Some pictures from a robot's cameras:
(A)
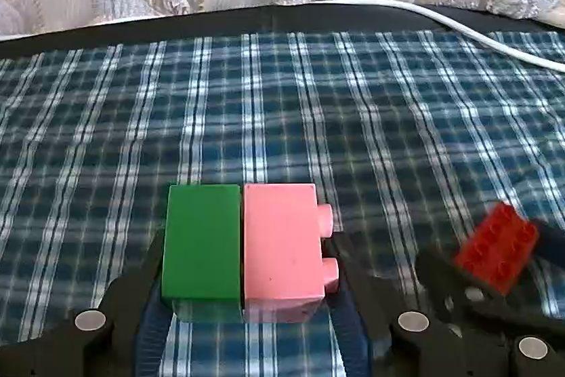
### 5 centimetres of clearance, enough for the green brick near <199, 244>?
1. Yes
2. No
1.

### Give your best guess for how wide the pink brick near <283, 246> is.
1.9 centimetres

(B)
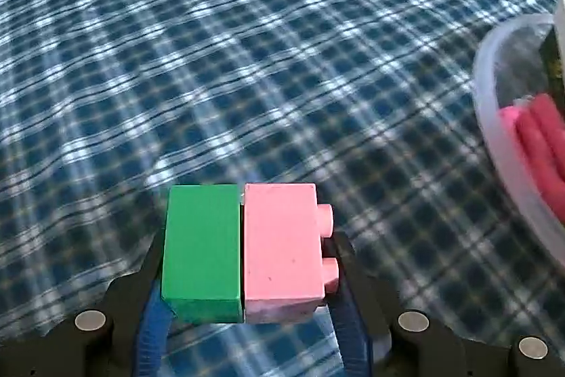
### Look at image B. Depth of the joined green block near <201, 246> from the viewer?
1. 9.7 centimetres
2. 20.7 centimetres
1.

